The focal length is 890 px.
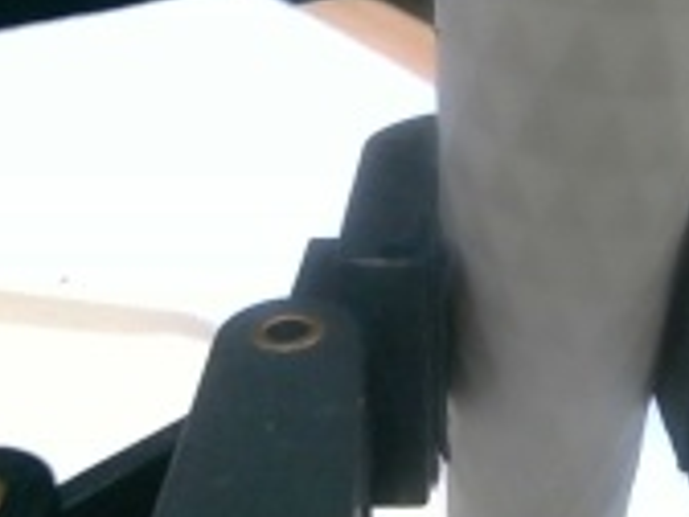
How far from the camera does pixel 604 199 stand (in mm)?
72

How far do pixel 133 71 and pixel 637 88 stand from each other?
1.324 feet

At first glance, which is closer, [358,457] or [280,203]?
[358,457]

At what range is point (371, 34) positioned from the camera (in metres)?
0.555

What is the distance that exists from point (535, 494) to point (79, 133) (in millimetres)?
334

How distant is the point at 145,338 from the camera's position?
0.296m

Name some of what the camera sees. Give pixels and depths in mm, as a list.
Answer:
- pale handle (580, 88): 67 mm

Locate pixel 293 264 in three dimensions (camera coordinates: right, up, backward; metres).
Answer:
(-0.017, -0.002, -0.335)

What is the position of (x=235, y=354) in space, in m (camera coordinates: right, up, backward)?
(-0.008, -0.007, -0.072)

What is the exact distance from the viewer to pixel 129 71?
44.2 centimetres

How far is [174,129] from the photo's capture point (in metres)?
0.404

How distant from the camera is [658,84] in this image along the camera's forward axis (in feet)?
0.219

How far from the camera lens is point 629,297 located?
0.261 ft

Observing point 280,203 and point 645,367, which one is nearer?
point 645,367

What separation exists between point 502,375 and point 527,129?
0.027 metres

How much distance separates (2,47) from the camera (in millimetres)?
450

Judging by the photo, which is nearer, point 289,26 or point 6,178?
point 6,178
